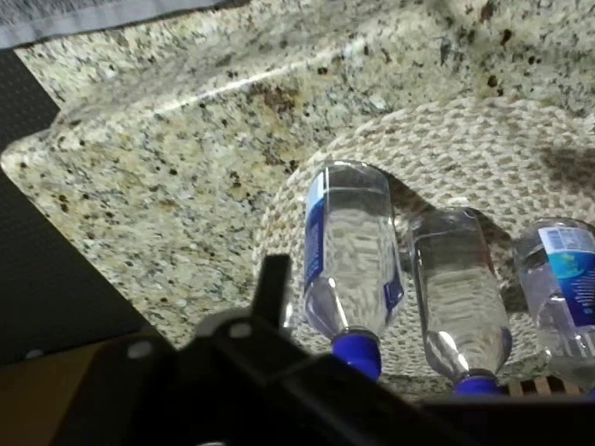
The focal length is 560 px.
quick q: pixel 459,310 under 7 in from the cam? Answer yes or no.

no

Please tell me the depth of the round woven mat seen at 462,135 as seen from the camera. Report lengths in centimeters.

Roughly 43.7 cm from the viewpoint.

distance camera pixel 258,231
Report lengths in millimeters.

About 519 mm.

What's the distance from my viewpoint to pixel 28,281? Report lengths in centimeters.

It's 205.7 cm away.

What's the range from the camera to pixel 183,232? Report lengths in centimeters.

Approximately 52.7 cm.

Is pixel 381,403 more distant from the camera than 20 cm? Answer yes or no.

no

